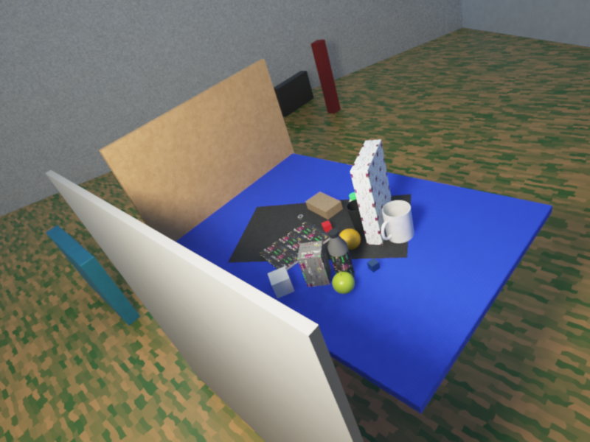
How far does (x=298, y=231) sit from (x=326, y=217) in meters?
0.121

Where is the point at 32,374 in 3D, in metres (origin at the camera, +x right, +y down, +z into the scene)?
(-1.515, 0.886, 2.338)

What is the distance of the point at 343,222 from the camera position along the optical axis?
148.8 cm

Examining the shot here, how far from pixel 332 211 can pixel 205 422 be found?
3.616ft

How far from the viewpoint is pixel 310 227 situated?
1497 millimetres

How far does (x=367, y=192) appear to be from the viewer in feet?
3.995

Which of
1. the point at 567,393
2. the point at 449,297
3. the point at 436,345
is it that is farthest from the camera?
the point at 567,393

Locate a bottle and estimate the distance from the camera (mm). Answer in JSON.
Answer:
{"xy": [339, 253], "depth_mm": 1183}

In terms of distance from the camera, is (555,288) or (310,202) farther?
(555,288)

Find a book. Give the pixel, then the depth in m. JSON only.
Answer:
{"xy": [290, 245], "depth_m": 1.448}

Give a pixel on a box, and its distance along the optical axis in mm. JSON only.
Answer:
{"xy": [324, 205], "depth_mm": 1540}

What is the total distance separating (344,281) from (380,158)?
0.413 m

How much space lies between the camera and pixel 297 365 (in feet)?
2.062

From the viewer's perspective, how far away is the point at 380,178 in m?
1.297

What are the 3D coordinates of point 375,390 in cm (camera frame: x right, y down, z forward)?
(33.6, 70.5, 168.9)

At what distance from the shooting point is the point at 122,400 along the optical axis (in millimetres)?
2013

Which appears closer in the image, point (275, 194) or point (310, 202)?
point (310, 202)

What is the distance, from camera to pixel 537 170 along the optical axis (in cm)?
250.3

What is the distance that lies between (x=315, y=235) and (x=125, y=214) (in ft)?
2.309

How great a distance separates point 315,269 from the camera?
1.224 metres
